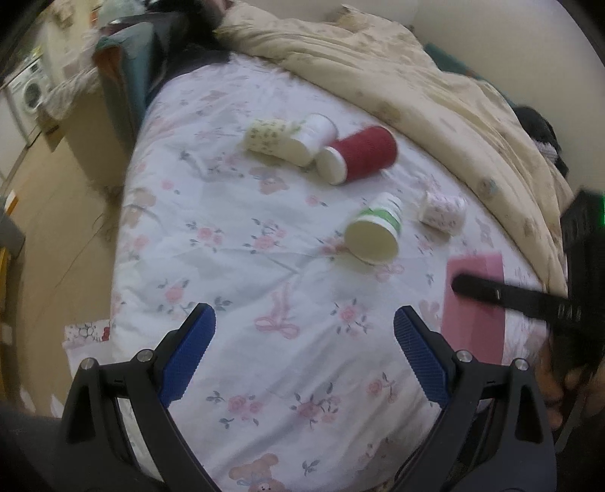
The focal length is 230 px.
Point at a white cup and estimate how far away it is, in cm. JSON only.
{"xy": [373, 234], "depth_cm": 26.6}
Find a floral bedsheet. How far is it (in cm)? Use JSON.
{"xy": [303, 393], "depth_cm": 20.1}
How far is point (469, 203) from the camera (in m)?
0.400
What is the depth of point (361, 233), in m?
0.274
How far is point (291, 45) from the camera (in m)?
0.521
